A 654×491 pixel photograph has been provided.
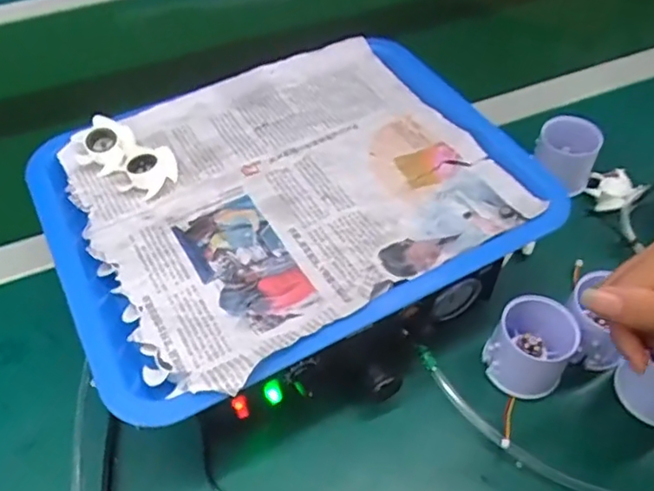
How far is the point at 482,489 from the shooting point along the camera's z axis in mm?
376

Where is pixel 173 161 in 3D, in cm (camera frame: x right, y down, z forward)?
(-11.4, -6.2, 42.9)

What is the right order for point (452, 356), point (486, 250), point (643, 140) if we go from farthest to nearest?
point (643, 140) → point (452, 356) → point (486, 250)

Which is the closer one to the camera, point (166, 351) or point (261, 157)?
point (166, 351)

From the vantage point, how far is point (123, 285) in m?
0.375

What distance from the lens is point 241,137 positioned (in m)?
0.460

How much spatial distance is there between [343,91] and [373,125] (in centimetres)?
4.7

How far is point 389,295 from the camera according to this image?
35.6 centimetres

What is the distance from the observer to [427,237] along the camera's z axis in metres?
0.399

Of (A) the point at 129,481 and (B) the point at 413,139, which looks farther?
(B) the point at 413,139

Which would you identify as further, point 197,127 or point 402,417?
point 197,127

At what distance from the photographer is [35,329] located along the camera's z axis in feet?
1.471

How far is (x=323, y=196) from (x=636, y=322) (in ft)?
0.707

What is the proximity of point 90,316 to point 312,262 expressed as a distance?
0.463 ft

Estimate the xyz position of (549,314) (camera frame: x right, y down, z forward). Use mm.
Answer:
(159, 49, 415)

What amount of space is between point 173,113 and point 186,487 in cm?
28.6

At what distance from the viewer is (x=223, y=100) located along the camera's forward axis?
482mm

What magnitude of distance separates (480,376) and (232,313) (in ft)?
0.625

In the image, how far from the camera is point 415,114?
18.78 inches

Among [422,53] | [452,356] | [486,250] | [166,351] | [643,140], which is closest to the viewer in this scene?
[166,351]

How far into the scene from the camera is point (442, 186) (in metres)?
0.427

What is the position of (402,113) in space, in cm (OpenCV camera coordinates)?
(6.3, -10.9, 48.1)

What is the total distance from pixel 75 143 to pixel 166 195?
8.4 cm
